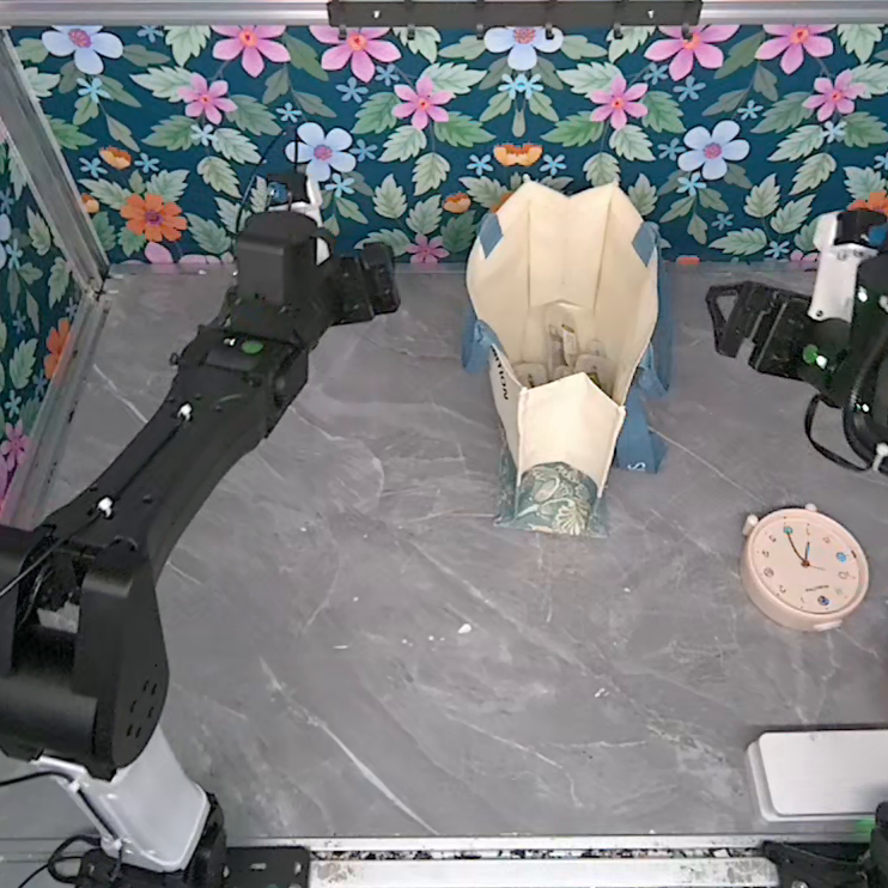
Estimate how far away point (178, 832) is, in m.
0.632
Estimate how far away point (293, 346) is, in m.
0.681
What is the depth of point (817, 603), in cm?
89.5
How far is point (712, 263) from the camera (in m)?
1.276
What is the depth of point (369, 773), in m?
0.829
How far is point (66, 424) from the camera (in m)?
1.097
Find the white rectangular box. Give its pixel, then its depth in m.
(798, 774), 0.785 m
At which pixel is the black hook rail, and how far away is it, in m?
(452, 13), 0.939 m
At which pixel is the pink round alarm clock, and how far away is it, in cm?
(806, 566), 92.5 cm
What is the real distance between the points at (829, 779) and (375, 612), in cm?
45.8
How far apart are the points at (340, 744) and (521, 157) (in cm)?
71.7
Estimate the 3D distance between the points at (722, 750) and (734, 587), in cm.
17.0
